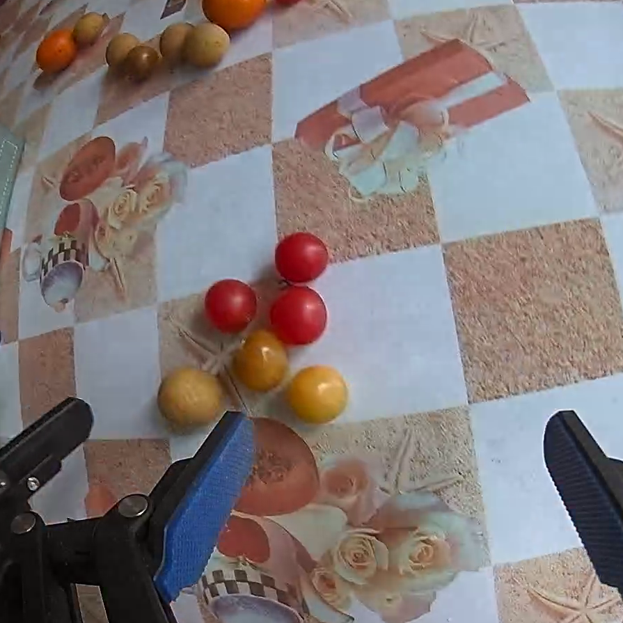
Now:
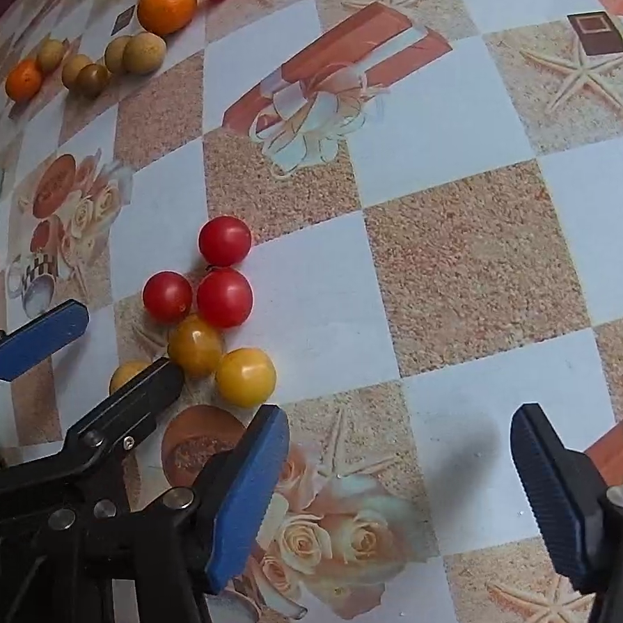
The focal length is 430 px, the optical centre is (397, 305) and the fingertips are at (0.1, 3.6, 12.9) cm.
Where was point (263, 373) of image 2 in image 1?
[338, 391]
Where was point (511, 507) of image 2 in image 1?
[556, 522]
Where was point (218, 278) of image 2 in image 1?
[294, 295]
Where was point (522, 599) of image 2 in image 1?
[557, 604]
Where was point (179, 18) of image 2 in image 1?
[247, 15]
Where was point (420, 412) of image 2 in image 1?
[484, 436]
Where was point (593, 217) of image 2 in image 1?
out of view
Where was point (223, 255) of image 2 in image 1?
[300, 272]
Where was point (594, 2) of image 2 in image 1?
out of view
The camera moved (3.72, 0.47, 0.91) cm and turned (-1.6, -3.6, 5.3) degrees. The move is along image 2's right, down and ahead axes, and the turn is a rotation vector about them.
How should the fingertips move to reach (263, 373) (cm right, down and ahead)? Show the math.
Match in image 1: (338, 391)
Lens distortion: small
With the camera's turn undone = (338, 391) rotated by (1.6, 3.6, -5.3) degrees = (373, 382)
Shift in x = 373 - 263 = 110 px
Pixels from centre = 373 - 397 = -24 px
Depth = (focal length × move right - pixels from centre × move ahead) / shift = (430 × 3.72 - (-24) × 0.91) / 110 = (1599.6 - (-21.84)) / 110 = 1621.44 / 110 = 14.7 cm
Right of the camera ≈ -4.8 cm
Down from the camera ≈ 2.5 cm
Offset = (right, down, depth) - fingertips = (-4.8, 2.5, 14.7) - (0.1, 3.6, 12.9) = (-4.9, -1.1, 1.8) cm
If I closed now, would that point be between the fingertips? no
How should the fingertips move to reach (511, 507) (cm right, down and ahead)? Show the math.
Match in image 1: (556, 522)
Lens distortion: too large to triangulate
Depth by eye ≈ 12.5 cm
Right of the camera ≈ 3.7 cm
Down from the camera ≈ 6.6 cm
Offset = (right, down, depth) - fingertips = (3.7, 6.6, 12.5) - (0.1, 3.6, 12.9) = (3.6, 3.0, -0.4) cm
If I closed now, would that point be between the fingertips? no
